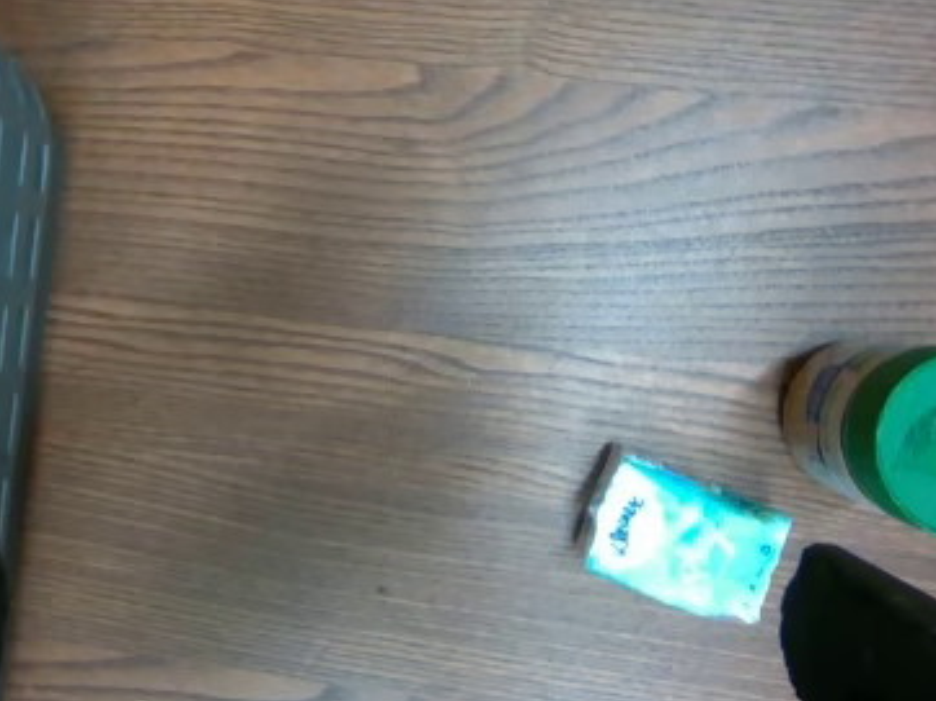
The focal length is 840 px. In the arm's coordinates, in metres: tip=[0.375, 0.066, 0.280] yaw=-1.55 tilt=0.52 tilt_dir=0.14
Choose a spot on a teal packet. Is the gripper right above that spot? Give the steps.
Teal packet: pixel (678, 539)
Going straight down, the gripper lands at: (425, 393)
Gap right in the image ≈ 0.105 m
Gap up in the image ≈ -0.056 m
Image right, in the arm's axes = (cos(yaw), sin(yaw)) = (cos(-1.55), sin(-1.55)) = (0.021, -1.000)
Image up, in the arm's axes = (-sin(yaw), cos(yaw)) = (1.000, 0.021)
Move = gap right × image right + gap up × image up = 0.105 × (0.021, -1.000) + (-0.056) × (1.000, 0.021) = (-0.054, -0.106) m
Goal = tip + move = (0.375, 0.066) + (-0.054, -0.106) = (0.321, -0.040) m
Length of the move = √((-0.054)² + (-0.106)²) = 0.119 m
Lined up (within 0.02 m)? 0.119 ≥ 0.02, so no
